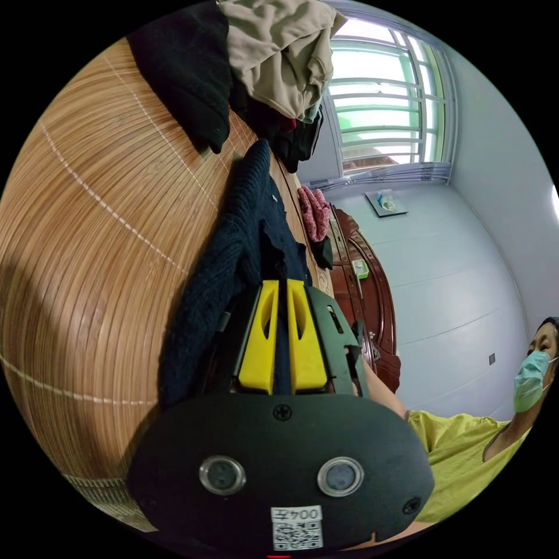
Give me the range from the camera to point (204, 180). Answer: 0.100 m
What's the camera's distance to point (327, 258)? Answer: 1.151 m
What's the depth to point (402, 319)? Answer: 1.162 m
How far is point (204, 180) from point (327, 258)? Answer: 1.128 m
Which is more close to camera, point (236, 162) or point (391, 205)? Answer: point (236, 162)
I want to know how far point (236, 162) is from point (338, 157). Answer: 2.191 m
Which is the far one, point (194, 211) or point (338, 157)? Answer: point (338, 157)
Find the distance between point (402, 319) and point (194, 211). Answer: 1.570 m
